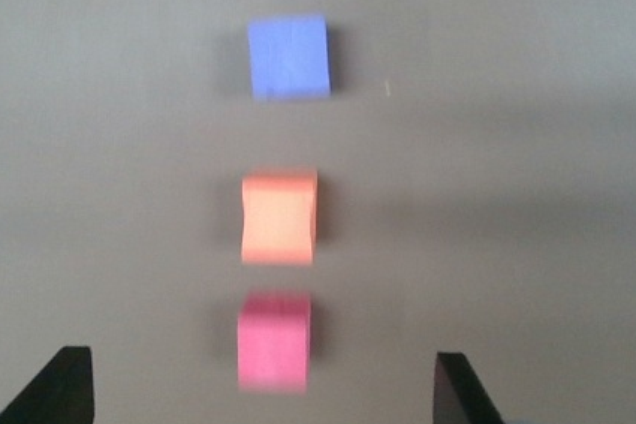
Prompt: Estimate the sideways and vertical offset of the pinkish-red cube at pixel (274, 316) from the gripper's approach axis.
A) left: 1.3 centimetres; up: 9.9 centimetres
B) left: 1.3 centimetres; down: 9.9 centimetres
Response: B

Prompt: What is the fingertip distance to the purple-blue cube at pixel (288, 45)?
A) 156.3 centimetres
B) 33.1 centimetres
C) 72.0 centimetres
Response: B

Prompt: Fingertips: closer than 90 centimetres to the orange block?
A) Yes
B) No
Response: A

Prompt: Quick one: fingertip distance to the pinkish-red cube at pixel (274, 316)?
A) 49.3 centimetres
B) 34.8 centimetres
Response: B

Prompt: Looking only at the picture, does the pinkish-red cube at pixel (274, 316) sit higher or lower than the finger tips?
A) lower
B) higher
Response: B

